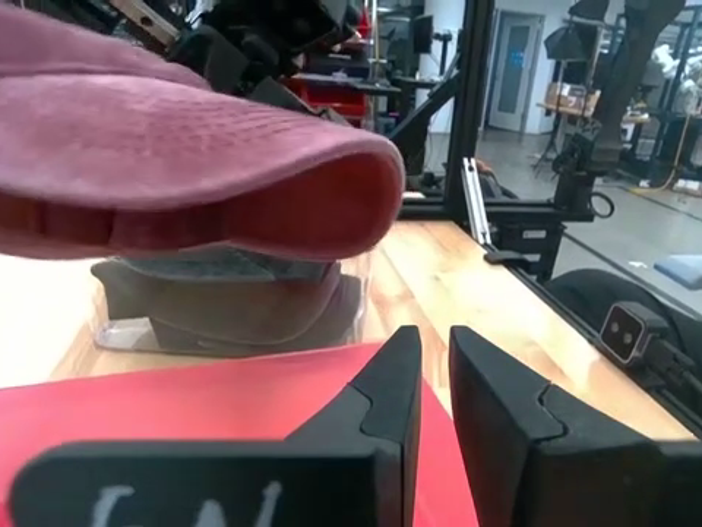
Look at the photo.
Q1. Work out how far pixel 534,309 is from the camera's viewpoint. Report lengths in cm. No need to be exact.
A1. 52 centimeters

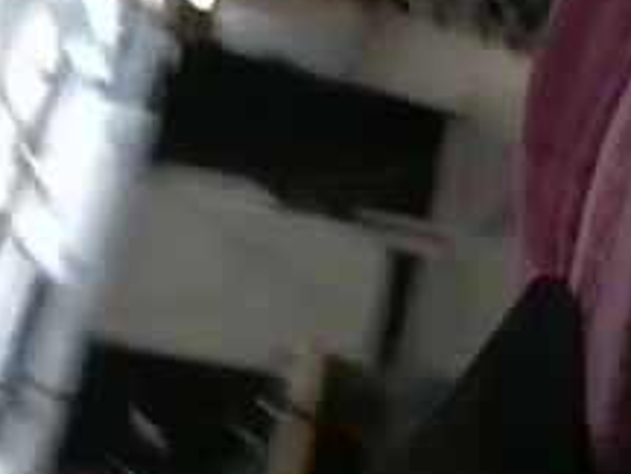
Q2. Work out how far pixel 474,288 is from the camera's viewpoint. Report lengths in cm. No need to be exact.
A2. 433 centimeters

